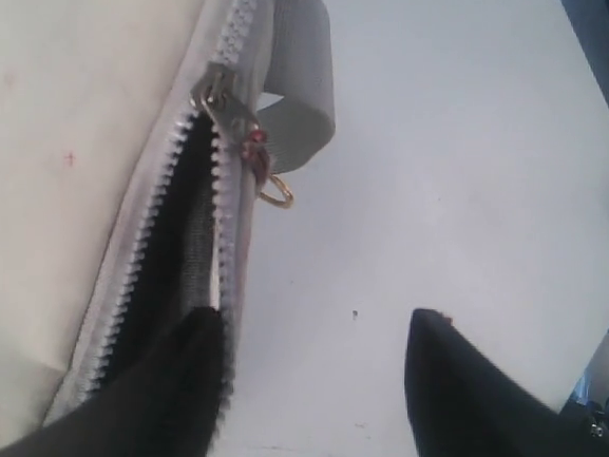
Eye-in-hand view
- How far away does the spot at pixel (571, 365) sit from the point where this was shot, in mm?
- It's about 433 mm away.
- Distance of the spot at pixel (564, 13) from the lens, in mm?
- 470 mm or so.
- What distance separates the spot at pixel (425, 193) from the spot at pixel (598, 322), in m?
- I get 0.223 m.
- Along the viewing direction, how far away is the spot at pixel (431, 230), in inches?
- 14.2 in.
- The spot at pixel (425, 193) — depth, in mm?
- The depth is 362 mm.
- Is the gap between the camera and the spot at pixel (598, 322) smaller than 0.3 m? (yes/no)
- No
